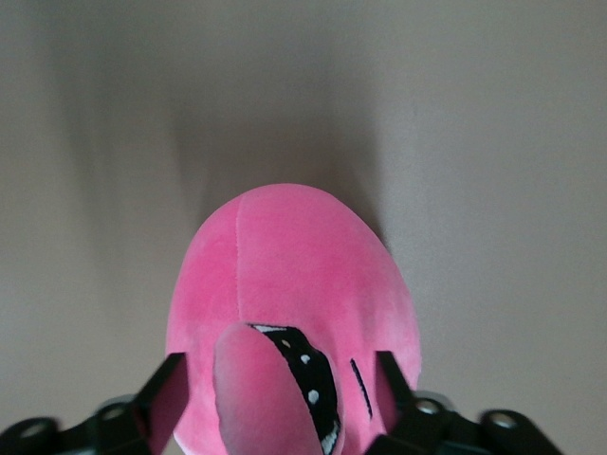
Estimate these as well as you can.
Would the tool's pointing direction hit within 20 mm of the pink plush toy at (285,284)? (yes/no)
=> no
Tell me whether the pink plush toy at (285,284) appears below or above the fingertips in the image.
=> above
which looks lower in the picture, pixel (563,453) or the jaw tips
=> pixel (563,453)
